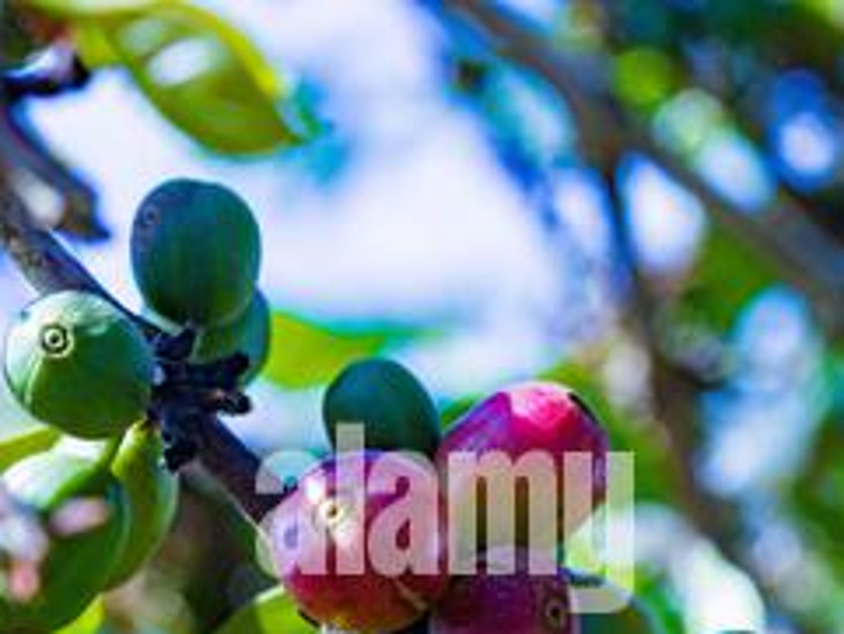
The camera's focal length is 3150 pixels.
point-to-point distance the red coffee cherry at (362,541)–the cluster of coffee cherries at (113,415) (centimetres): 2
